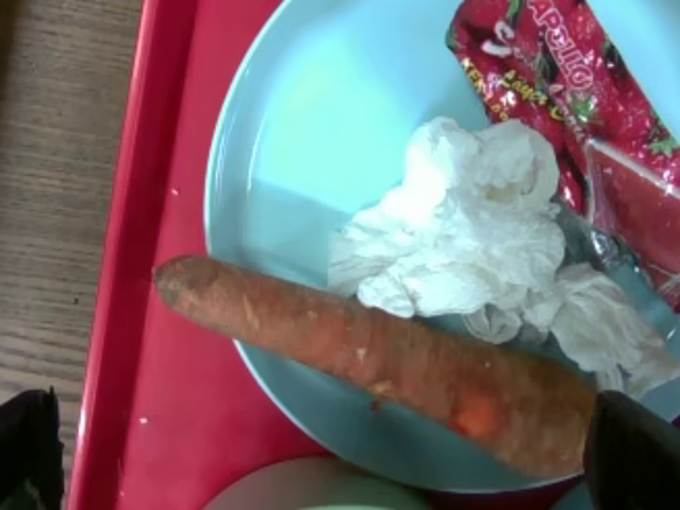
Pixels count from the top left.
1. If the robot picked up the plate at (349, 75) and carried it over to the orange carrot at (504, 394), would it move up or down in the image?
down
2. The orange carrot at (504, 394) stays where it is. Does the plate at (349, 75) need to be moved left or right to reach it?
right
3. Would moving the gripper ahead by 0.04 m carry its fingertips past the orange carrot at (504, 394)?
no
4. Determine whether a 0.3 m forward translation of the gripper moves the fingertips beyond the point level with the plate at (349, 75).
yes
